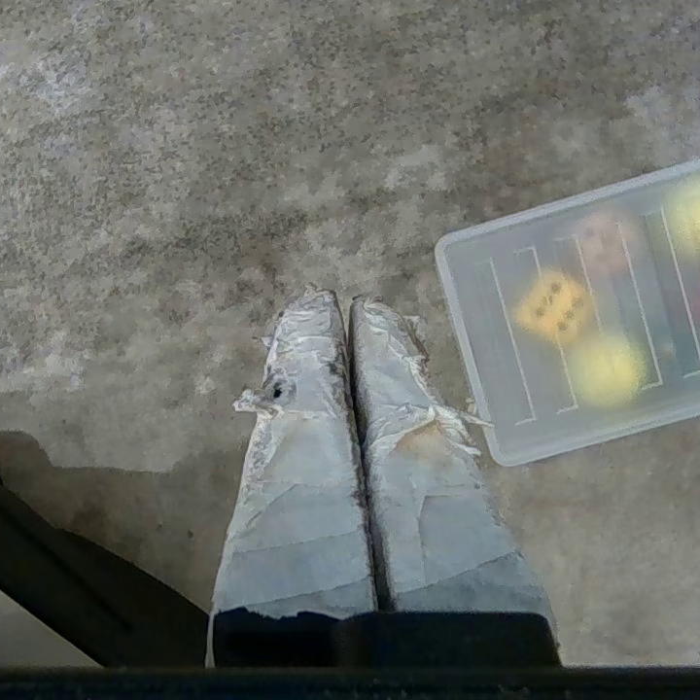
- In terms of width, is the yellow die smaller than 10cm? True or false?
- True
- Toward which side of the image, left or right, must the yellow die move to be horizontally centred?
- Left
